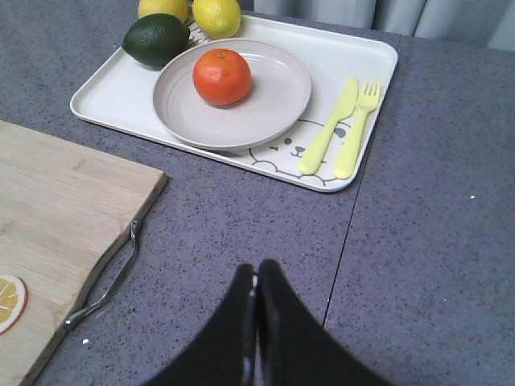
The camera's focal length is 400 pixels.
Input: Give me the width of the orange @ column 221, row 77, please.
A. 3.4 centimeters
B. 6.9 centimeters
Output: B.
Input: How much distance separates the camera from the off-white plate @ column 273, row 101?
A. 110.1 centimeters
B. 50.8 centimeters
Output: B.
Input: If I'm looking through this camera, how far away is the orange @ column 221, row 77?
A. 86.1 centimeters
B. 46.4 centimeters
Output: B.
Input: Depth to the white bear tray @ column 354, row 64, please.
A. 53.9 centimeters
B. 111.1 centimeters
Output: A.
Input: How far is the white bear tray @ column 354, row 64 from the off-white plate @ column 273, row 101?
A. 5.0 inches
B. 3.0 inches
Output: A.
